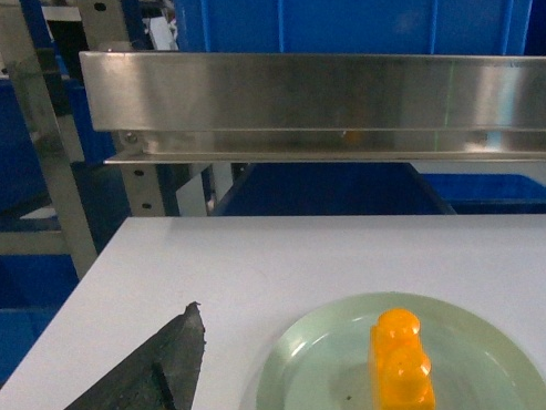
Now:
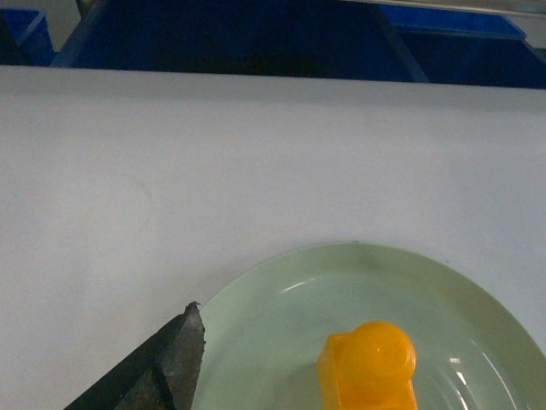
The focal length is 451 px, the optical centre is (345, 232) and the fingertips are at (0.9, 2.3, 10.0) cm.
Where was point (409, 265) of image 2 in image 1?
[430, 307]
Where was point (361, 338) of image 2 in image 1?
[386, 315]
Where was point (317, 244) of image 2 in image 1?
[368, 292]
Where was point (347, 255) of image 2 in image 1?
[388, 301]
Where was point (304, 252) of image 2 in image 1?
[358, 297]
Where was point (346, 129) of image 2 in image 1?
[392, 241]
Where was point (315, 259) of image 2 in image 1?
[366, 303]
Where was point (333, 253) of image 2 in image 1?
[379, 300]
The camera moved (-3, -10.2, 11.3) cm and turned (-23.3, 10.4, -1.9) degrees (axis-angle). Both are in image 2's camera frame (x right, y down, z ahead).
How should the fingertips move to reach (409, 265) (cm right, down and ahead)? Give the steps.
In image 1: (430, 307)
Lens distortion: small
Without the rotation = (430, 307) rotated by (23.3, -10.4, 1.9) degrees = (347, 122)
Shift in y = 122 - 265 = -143 px
Pixels from centre = 122 - 232 = -110 px
Depth = (focal length · move down - pixels from centre · move ahead) / shift = (451 · (-10.2) - (-110) · 11.3) / (-143) = (-4600.2 - (-1243)) / (-143) = -3357.2 / (-143) = 23.5 cm
Right of the camera = (x - centre x) · depth / focal length = (409 - 345) · 23.5 / 451 = 3.3 cm
Down from the camera = (y - centre y) · depth / focal length = (265 - 232) · 23.5 / 451 = 1.7 cm
From the fingertips = (right, down, depth) - fingertips = (3.3, 1.7, 23.5) - (0.9, 2.3, 10.0) = (2.4, -0.6, 13.5) cm
Would closing now pinch that exact spot? no
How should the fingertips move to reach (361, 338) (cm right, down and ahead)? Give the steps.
In image 1: (386, 315)
Lens distortion: small
Without the rotation = (386, 315) rotated by (23.3, -10.4, 1.9) degrees = (303, 128)
Shift in y = 128 - 338 = -210 px
Pixels from centre = 128 - 232 = -104 px
Depth = (focal length · move down - pixels from centre · move ahead) / shift = (451 · (-10.2) - (-104) · 11.3) / (-210) = (-4600.2 - (-1175.2)) / (-210) = -3425 / (-210) = 16.3 cm
Right of the camera = (x - centre x) · depth / focal length = (361 - 345) · 16.3 / 451 = 0.6 cm
Down from the camera = (y - centre y) · depth / focal length = (338 - 232) · 16.3 / 451 = 3.8 cm
From the fingertips = (right, down, depth) - fingertips = (0.6, 3.8, 16.3) - (0.9, 2.3, 10.0) = (-0.3, 1.5, 6.3) cm
Would closing now pinch that exact spot? no
